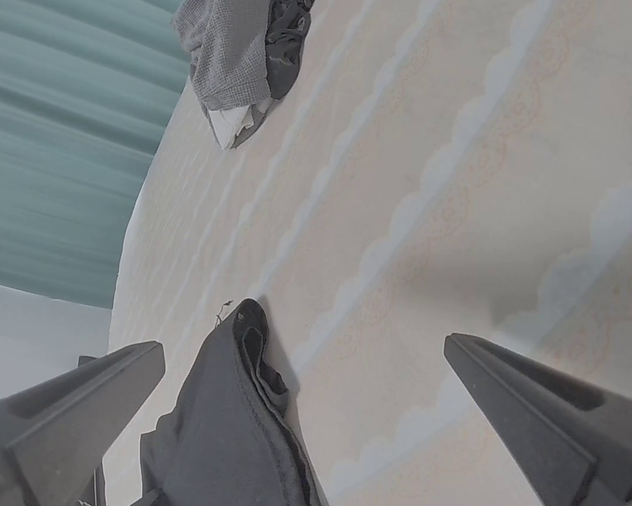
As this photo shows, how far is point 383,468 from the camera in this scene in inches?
5.33

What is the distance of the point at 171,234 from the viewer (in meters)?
0.55

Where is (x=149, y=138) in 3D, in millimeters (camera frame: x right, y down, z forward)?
(-926, -607, 1477)

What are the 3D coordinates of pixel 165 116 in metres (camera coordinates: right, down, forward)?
(-0.811, -0.709, 1.423)

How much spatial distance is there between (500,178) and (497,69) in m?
0.06

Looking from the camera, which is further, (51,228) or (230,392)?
(51,228)

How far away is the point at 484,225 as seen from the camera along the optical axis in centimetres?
12.0

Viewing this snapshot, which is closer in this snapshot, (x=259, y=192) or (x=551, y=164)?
(x=551, y=164)

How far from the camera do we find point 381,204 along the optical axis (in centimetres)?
16.7

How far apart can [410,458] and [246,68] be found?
1.040ft

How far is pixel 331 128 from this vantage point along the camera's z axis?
8.41 inches

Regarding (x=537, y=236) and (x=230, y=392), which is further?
(x=230, y=392)

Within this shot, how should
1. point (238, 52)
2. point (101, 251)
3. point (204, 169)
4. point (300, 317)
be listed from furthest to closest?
point (101, 251) > point (204, 169) > point (238, 52) > point (300, 317)

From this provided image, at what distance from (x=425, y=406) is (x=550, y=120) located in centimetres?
12.9

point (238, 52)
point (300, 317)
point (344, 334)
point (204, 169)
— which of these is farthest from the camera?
point (204, 169)

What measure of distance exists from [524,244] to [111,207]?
2145mm

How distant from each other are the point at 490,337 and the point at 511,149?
7.6 cm

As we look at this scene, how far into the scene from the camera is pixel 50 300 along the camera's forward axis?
2.08 metres

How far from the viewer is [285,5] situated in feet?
0.90

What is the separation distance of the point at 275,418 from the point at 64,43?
1.72 metres

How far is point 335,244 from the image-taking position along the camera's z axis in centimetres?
19.3

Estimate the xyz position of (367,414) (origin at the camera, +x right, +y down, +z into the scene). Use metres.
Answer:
(0.026, 0.082, 0.150)

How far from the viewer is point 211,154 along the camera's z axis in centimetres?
44.7
